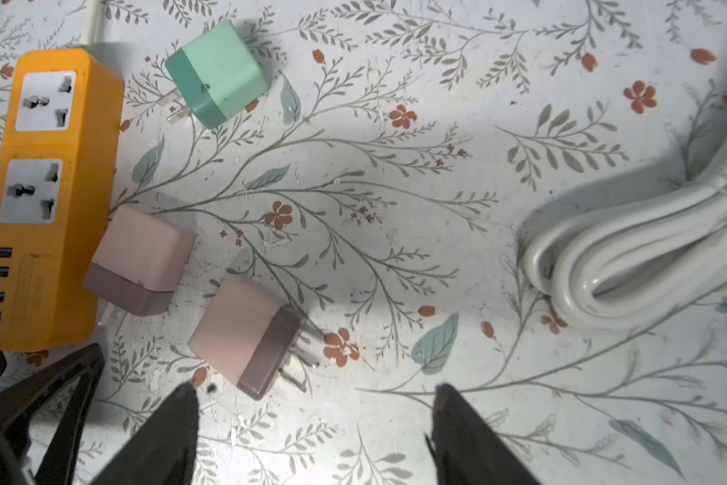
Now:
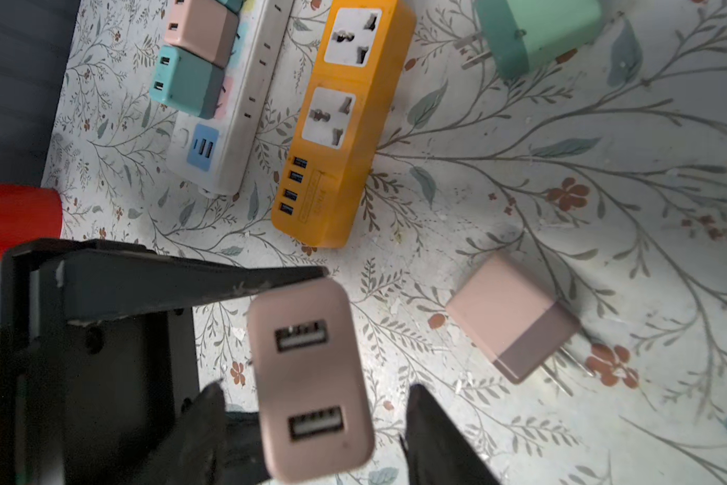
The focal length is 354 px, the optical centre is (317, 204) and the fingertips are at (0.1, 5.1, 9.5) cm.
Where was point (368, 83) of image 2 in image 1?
[75, 145]
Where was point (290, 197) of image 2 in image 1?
out of view
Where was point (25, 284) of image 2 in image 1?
out of view
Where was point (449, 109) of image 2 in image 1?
[170, 162]
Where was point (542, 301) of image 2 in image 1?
[271, 308]
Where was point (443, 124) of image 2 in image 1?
[168, 176]
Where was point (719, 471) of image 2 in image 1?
[418, 395]
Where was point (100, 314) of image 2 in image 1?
out of view
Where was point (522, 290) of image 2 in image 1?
[254, 308]
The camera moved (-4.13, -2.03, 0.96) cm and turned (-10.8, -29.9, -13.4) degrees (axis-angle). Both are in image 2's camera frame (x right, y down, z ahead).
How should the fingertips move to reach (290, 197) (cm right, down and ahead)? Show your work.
Same point in image 1: out of view, so can't triangulate
Estimated depth ≈ 24.4 cm
Right of the camera = (x - centre x) × depth / focal length = (290 - 317) × 24.4 / 354 = -1.9 cm
Down from the camera = (y - centre y) × depth / focal length = (197 - 204) × 24.4 / 354 = -0.5 cm
From the fingertips = (right, down, depth) - fingertips = (-1.9, -0.5, 24.4) - (0.1, 5.1, 9.5) = (-2.0, -5.6, 14.9) cm
Between the fingers? no
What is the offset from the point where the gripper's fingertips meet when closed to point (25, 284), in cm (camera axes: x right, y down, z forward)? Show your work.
Same point in image 1: out of view, so can't triangulate
Estimated depth ≈ 12.5 cm
Right of the camera = (x - centre x) × depth / focal length = (25 - 317) × 12.5 / 354 = -10.3 cm
Down from the camera = (y - centre y) × depth / focal length = (284 - 204) × 12.5 / 354 = 2.8 cm
From the fingertips = (right, down, depth) - fingertips = (-10.3, 2.8, 12.5) - (0.1, 5.1, 9.5) = (-10.4, -2.3, 3.0) cm
Between the fingers? no
